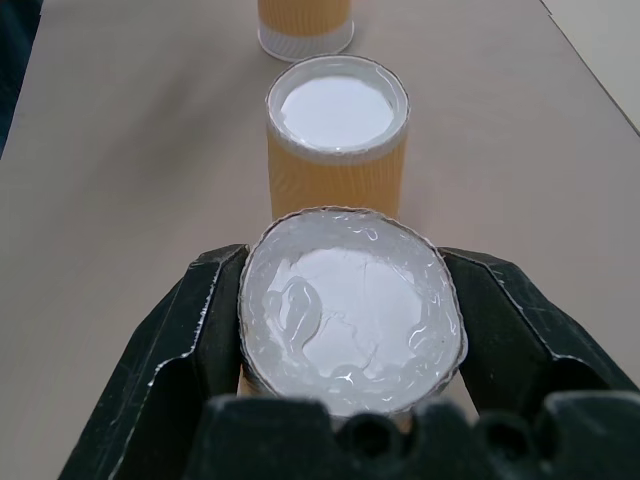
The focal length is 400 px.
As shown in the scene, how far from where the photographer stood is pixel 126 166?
0.787 feet

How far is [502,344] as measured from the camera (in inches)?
2.76

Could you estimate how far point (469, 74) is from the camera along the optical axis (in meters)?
0.282

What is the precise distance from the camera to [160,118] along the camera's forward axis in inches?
10.23

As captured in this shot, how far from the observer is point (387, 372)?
77 millimetres

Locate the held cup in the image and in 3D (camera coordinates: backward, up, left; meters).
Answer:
(350, 310), at (-0.086, -0.016, -0.008)

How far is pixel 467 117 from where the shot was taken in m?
0.259

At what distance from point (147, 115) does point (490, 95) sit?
0.233 metres

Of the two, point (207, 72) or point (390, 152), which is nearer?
point (390, 152)

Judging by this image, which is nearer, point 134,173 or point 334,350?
point 334,350

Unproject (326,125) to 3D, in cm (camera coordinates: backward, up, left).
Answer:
(-14.6, 4.2, -0.4)

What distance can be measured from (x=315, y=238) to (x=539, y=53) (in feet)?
0.969

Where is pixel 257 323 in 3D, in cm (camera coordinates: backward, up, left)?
(-8.2, -1.8, 1.2)

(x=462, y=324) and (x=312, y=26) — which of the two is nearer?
(x=462, y=324)

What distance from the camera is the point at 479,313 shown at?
8.0 centimetres

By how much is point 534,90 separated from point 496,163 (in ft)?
0.262

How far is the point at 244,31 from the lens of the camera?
0.307 metres
